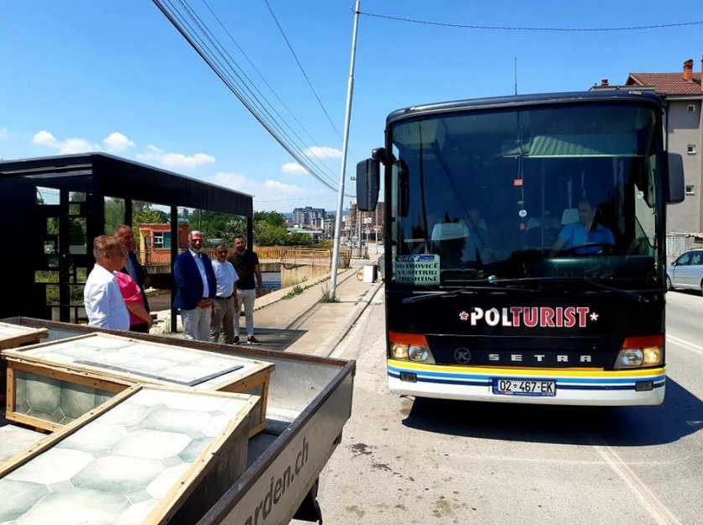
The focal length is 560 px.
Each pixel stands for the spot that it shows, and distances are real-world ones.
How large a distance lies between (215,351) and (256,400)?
4.09 ft

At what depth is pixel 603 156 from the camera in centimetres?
492

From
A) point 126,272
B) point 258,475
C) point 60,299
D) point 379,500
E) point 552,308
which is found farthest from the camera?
point 60,299

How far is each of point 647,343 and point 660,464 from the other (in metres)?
0.97

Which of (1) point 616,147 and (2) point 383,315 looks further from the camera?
(2) point 383,315

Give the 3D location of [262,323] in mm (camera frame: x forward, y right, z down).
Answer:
(12505, -1978, 1369)

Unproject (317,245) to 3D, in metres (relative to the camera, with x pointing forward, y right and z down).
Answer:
(78.79, -4.78, -2.36)

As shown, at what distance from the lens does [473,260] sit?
504 centimetres

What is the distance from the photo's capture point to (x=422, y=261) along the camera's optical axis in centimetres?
517

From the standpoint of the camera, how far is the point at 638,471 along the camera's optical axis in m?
4.40

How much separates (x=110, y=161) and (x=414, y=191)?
188 inches

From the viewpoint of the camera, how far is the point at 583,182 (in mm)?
4962

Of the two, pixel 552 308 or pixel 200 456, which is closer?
pixel 200 456

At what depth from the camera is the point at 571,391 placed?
4809 millimetres

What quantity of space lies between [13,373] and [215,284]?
4690 mm

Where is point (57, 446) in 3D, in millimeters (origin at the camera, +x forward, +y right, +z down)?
(2055, -1078, 675)

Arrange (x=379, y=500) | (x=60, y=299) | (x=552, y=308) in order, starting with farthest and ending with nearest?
(x=60, y=299) → (x=552, y=308) → (x=379, y=500)

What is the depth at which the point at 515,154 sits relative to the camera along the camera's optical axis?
5053 millimetres

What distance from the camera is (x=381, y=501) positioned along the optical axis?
3893mm

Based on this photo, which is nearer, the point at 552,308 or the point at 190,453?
the point at 190,453

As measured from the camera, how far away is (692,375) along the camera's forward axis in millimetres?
7536

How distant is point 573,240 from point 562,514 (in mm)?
2261

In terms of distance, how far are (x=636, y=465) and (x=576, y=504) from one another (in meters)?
1.01
